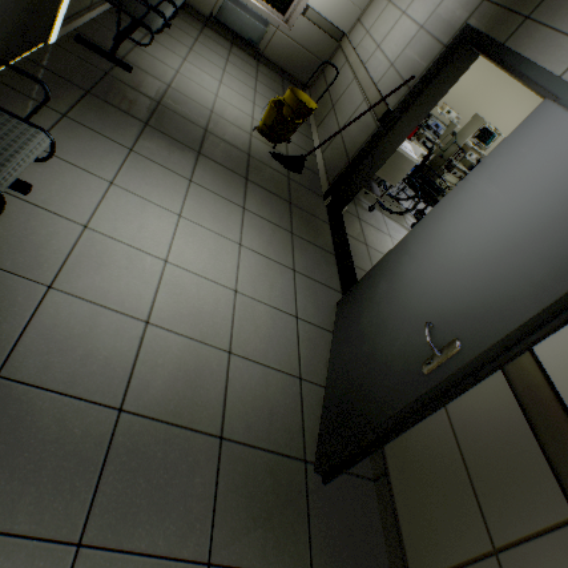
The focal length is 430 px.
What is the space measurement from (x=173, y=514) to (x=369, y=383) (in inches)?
42.5

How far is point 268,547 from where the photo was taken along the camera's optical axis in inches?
79.5

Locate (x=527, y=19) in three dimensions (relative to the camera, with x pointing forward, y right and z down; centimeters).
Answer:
(286, 181, -197)

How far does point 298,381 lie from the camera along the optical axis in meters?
2.74

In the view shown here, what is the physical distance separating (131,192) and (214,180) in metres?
0.89

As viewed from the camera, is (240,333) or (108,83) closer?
(240,333)

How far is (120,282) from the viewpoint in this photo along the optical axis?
7.94 ft

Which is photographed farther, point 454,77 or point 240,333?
point 454,77

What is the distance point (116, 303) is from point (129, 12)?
3039mm

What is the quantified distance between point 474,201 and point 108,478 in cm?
226

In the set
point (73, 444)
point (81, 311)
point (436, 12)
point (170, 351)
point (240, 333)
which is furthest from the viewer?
point (436, 12)

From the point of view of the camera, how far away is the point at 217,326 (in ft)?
8.63

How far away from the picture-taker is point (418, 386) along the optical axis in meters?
1.94

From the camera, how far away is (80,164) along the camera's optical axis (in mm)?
2816

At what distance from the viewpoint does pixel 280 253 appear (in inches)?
138

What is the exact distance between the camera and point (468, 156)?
7.31 m

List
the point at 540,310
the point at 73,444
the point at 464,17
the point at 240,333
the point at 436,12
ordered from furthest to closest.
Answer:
the point at 436,12
the point at 464,17
the point at 240,333
the point at 73,444
the point at 540,310

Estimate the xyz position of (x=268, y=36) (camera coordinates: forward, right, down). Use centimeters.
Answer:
(658, -27, -410)

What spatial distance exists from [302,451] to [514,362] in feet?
3.88

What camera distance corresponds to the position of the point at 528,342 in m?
1.60

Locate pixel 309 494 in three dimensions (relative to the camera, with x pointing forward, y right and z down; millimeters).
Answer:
(2294, 133, 1035)

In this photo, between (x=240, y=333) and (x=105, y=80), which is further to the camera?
(x=105, y=80)

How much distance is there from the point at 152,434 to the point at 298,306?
1461 mm
